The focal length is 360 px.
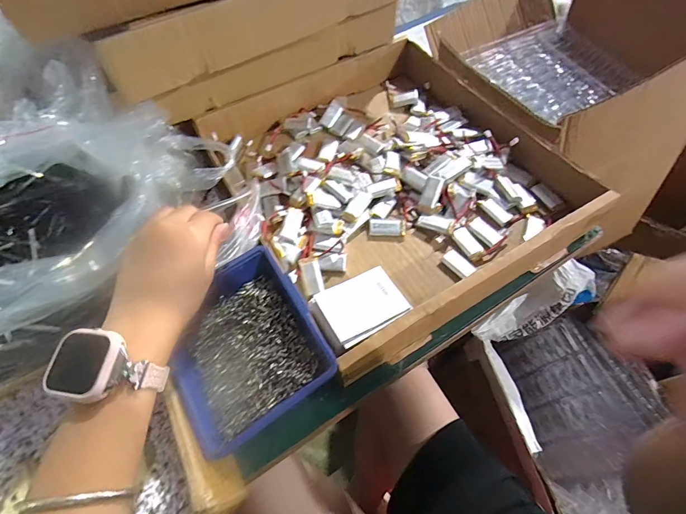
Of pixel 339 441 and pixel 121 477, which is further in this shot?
pixel 339 441

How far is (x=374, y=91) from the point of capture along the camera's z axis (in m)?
0.58

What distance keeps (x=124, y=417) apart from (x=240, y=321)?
0.430ft

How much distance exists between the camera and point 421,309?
317mm

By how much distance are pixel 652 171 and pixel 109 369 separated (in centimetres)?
98.0

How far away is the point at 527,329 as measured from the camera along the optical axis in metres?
0.69

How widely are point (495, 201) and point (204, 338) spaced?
0.36 metres

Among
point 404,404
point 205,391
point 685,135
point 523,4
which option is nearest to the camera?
point 205,391

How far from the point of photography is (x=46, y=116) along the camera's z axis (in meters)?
0.35

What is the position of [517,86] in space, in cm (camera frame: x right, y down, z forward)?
(33.6, -32.7, 68.8)

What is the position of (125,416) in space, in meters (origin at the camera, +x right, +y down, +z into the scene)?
(-0.133, 0.097, 0.218)

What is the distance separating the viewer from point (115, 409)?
0.707 feet

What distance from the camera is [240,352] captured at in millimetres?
328

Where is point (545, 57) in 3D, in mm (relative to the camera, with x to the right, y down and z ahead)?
(407, -400, 719)

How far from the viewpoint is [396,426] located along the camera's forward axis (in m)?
0.54

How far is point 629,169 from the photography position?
80.1 cm

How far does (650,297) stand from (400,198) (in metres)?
0.61

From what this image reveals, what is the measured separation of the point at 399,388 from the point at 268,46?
512 millimetres

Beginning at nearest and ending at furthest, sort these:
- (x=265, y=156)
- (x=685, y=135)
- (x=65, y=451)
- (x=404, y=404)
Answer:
(x=65, y=451), (x=265, y=156), (x=404, y=404), (x=685, y=135)

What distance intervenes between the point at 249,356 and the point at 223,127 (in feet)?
1.05

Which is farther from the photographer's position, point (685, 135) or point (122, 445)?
point (685, 135)

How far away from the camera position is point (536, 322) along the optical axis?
2.236 feet

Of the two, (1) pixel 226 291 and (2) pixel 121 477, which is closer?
(2) pixel 121 477
